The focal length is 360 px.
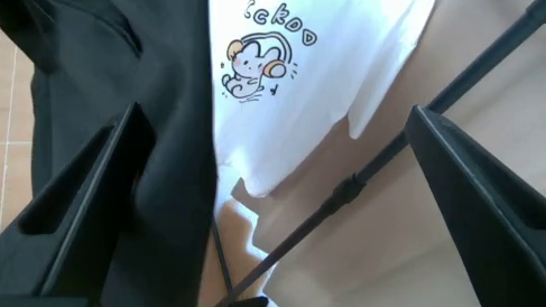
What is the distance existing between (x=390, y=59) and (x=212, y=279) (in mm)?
929

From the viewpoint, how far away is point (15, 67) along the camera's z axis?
4.342 feet

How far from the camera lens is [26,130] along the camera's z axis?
1202 millimetres

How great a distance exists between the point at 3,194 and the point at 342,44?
42.93 inches

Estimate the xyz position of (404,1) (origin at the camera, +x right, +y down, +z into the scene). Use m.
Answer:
(0.226, -0.264, 0.627)

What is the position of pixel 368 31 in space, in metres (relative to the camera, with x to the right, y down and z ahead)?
(0.179, -0.231, 0.687)

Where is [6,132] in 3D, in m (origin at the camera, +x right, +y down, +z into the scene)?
(-0.921, -0.070, 1.171)

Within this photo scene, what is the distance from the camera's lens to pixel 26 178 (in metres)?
1.112

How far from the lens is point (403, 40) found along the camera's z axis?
0.665m

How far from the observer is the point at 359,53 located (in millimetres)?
715

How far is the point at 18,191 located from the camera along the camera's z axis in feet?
3.575

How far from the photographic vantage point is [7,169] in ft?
3.635

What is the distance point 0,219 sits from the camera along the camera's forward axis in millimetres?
1024

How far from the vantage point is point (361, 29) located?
2.263 feet
